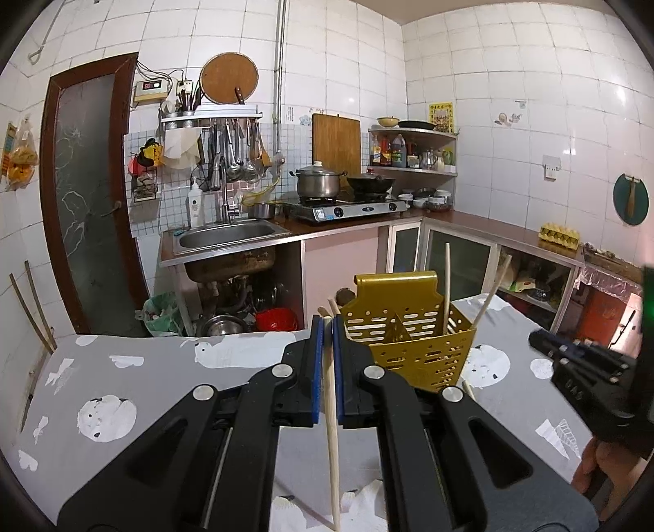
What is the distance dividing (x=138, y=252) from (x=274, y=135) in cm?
109.8

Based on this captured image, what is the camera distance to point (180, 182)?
3.972 ft

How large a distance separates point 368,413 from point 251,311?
4.784ft

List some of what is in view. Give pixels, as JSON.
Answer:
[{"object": "wall tiles", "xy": [589, 88]}]

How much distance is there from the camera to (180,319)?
3.507 ft

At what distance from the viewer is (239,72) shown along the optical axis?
1.153m

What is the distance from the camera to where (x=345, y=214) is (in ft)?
4.247

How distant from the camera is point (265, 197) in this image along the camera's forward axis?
1.498m

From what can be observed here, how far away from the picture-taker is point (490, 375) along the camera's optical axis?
12.17 inches

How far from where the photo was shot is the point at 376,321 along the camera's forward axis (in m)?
0.306

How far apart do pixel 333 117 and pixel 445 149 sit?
967mm

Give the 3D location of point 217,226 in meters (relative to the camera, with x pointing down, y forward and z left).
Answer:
(-0.184, 1.260, 0.589)

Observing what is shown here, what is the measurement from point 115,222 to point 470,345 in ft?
5.255

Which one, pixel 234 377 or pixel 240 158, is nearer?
pixel 234 377

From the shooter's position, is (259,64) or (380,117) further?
(380,117)

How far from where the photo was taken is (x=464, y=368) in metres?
0.333

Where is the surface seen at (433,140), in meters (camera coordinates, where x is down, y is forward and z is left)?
(-0.998, 1.796, -0.888)
